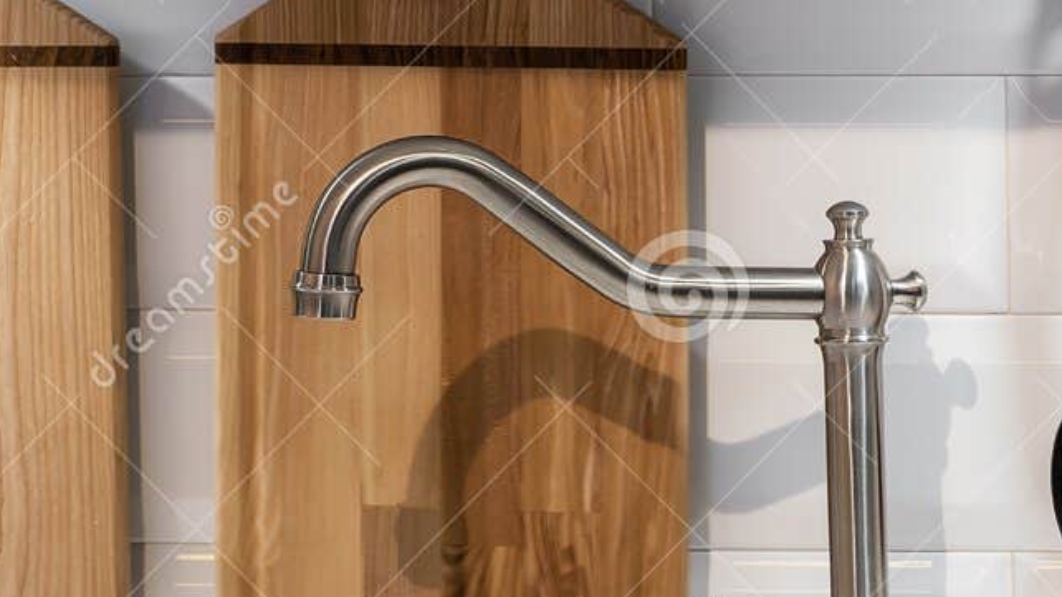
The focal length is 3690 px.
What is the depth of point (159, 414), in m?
1.626
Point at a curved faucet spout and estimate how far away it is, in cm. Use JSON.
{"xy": [538, 225], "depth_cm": 148.1}
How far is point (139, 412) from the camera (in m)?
1.629
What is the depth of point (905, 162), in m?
1.587
